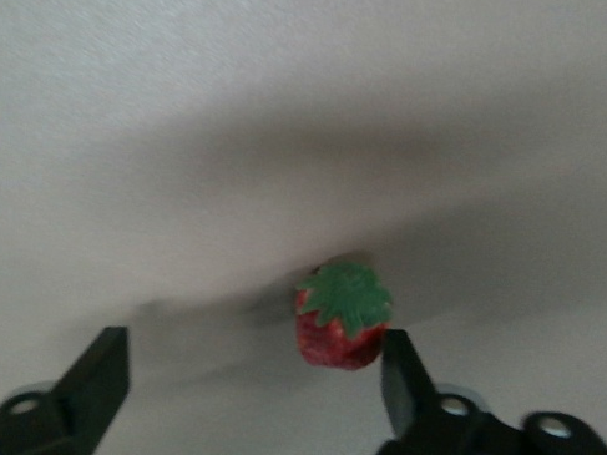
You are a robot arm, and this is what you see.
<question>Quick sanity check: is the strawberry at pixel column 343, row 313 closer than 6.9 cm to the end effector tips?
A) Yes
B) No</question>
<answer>A)</answer>
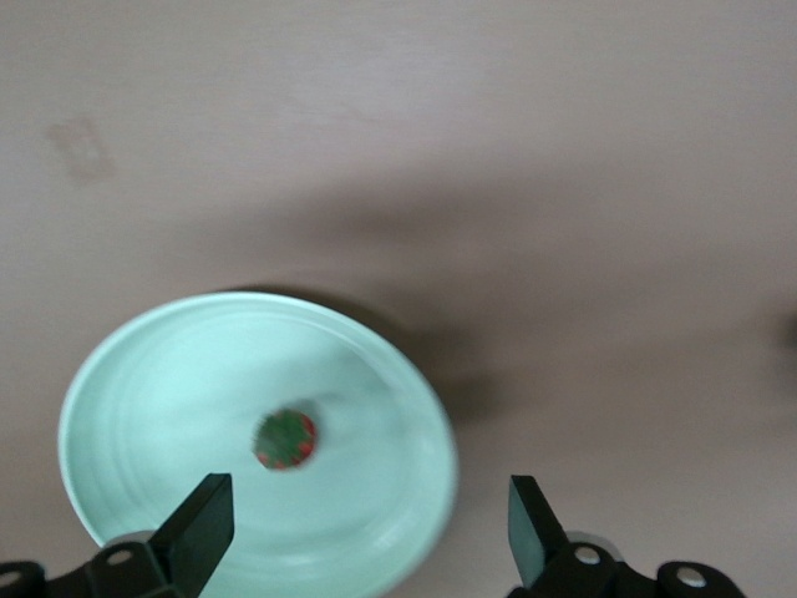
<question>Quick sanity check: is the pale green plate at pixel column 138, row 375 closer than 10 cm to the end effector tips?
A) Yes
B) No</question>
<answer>B)</answer>
